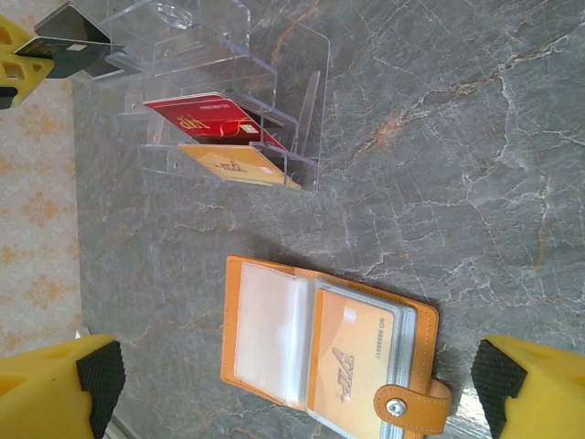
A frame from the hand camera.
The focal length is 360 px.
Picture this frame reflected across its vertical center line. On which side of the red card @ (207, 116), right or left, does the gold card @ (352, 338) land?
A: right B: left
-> B
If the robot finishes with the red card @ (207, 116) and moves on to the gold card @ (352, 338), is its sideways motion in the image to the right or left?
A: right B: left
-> A
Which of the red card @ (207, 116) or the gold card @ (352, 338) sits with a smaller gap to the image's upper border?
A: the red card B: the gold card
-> A
